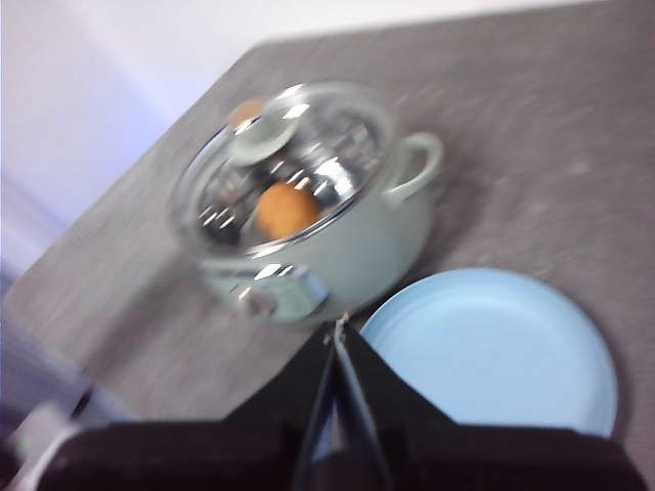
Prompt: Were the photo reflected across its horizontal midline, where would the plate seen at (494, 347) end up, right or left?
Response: Right

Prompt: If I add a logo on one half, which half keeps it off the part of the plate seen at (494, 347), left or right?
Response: Left

